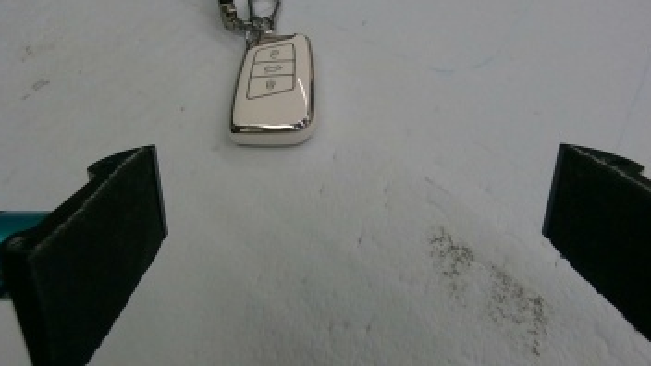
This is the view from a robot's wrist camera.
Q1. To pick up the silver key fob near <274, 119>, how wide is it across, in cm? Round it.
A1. 4

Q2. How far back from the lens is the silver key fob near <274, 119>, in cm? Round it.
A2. 18

